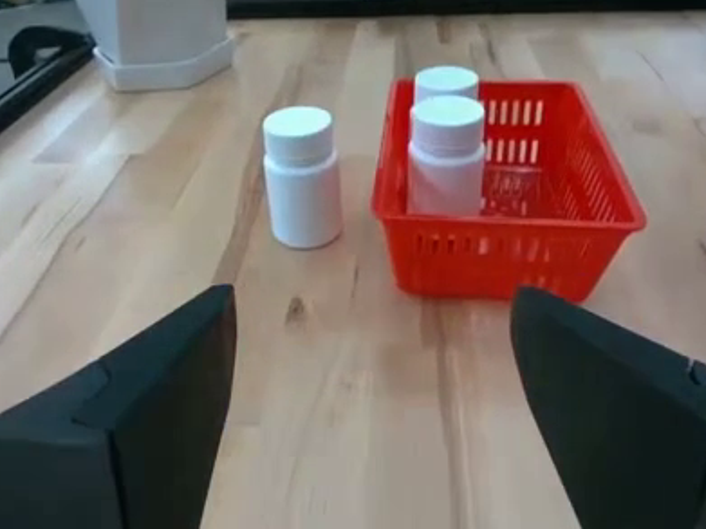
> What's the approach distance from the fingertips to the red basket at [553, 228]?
0.127 meters.
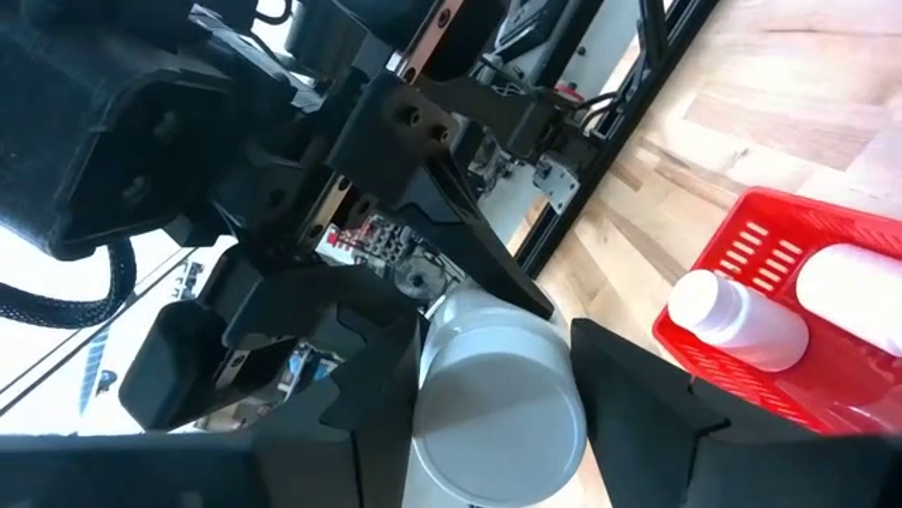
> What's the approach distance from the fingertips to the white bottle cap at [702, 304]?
0.144 meters.
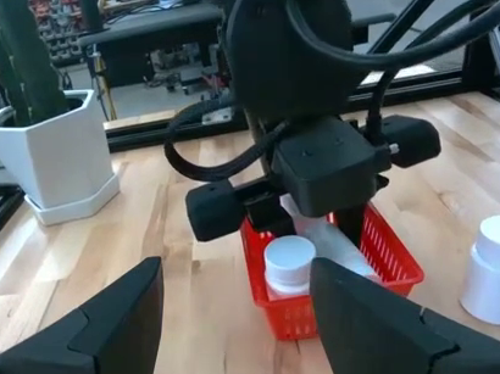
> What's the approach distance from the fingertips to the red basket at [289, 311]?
0.138 meters.
